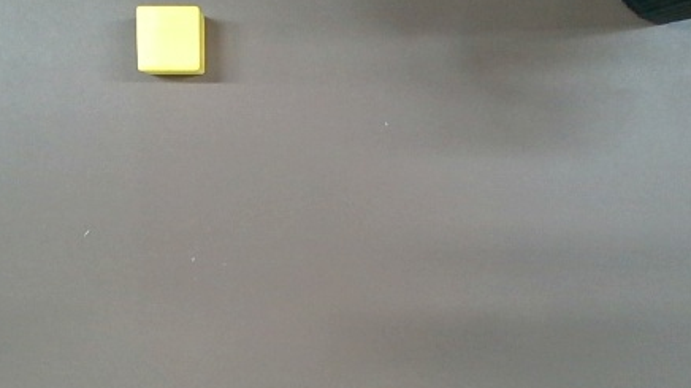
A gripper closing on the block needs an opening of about 54 millimetres.
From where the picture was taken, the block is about 479 millimetres away.
